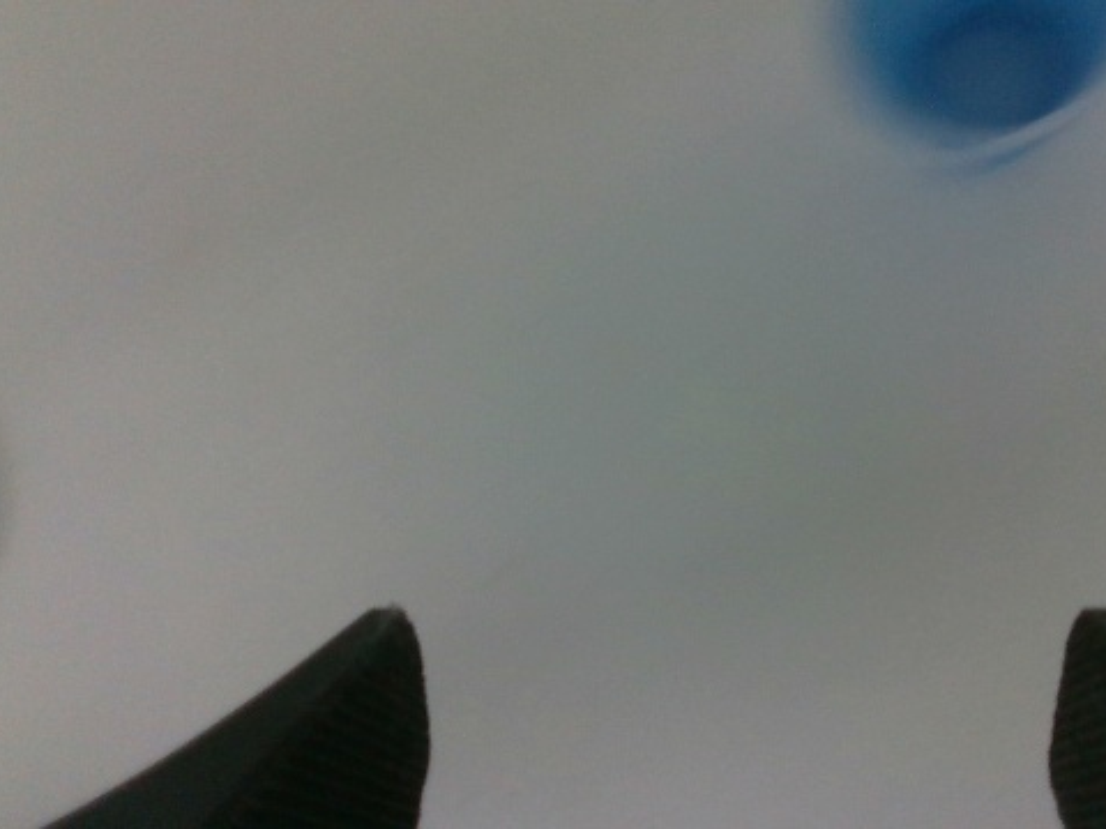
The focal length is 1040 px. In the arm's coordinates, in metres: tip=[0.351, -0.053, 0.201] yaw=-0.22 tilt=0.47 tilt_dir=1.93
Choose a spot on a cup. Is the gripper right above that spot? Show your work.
Cup: pixel (987, 65)
Spot straight below the gripper: (889, 552)
Error right in the image ≈ 0.029 m
Error up in the image ≈ 0.145 m
Image right, in the arm's axes = (cos(yaw), sin(yaw)) = (cos(-0.22), sin(-0.22)) = (0.976, -0.218)
Image up, in the arm's axes = (-sin(yaw), cos(yaw)) = (0.218, 0.976)
Move = error right · image right + error up · image up = 0.029 · (0.976, -0.218) + 0.145 · (0.218, 0.976) = (0.060, 0.135) m
New position = tip + move = (0.351, -0.053) + (0.060, 0.135) = (0.411, 0.082) m
Length of the move = √(0.060² + 0.135²) = 0.148 m
Lined up (within 0.02 m)? 0.148 ≥ 0.02, so no
